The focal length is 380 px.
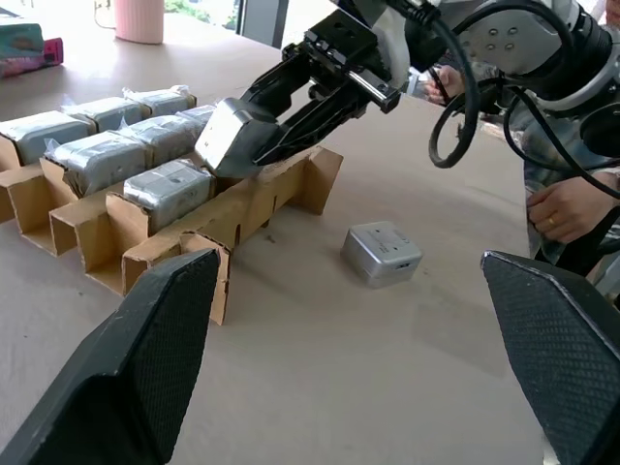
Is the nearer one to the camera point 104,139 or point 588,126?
point 104,139

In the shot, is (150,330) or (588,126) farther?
(588,126)

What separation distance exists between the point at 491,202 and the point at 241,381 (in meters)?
0.336

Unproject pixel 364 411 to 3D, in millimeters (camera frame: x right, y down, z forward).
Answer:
(25, 79, 171)

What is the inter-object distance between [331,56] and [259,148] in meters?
0.067

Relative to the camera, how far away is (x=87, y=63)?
0.448 metres

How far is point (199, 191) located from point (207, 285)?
0.415ft

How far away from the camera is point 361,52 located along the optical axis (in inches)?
8.58

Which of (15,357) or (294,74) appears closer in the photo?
(15,357)

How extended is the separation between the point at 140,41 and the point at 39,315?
0.547 metres

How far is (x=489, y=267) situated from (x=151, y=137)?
0.681ft

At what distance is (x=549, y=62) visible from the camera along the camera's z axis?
0.266 m

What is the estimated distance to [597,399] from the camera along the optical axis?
6.1 cm

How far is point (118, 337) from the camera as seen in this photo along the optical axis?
6.2cm

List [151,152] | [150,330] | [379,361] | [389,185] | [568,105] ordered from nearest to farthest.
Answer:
[150,330] < [379,361] < [151,152] < [568,105] < [389,185]

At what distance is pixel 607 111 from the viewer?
0.294m

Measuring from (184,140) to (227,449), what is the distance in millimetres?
189

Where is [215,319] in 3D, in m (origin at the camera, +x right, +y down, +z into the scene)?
(-0.047, 0.042, 0.190)

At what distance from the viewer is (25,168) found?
0.203 m

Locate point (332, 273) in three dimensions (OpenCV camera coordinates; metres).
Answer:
(0.015, 0.025, 0.247)

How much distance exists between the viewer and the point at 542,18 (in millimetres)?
239

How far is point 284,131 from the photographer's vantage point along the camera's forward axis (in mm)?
226

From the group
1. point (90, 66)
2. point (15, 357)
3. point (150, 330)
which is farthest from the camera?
point (90, 66)
